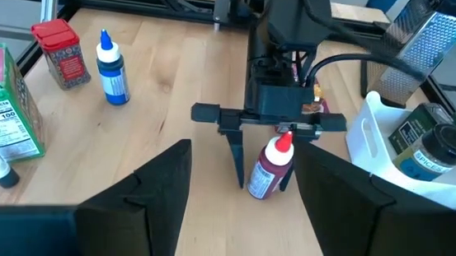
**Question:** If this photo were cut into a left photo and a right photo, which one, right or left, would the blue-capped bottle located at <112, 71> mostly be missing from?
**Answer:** right

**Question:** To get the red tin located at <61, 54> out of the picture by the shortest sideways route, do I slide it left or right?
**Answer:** left

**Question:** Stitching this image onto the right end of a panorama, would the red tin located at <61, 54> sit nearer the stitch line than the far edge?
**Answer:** yes

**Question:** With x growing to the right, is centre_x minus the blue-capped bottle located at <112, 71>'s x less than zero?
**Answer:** no

